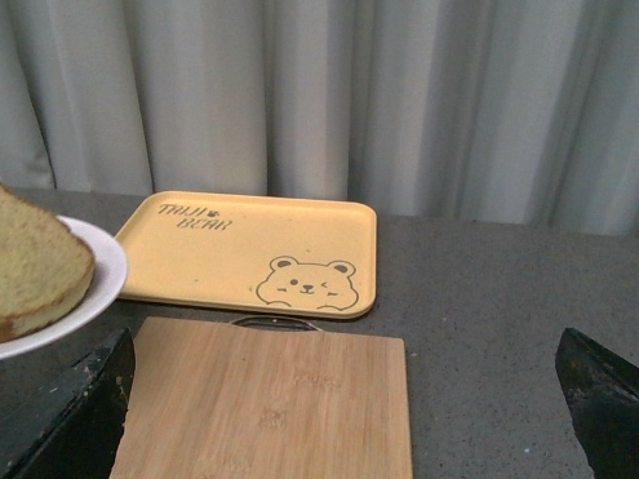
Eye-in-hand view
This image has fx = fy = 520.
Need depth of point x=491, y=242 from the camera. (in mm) 655
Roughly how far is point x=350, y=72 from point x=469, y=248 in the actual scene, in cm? 26.1
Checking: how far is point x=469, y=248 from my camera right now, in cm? 63.7
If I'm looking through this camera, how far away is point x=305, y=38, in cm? 59.6
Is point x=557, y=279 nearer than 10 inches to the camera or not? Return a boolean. false
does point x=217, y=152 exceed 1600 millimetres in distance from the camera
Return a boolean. false
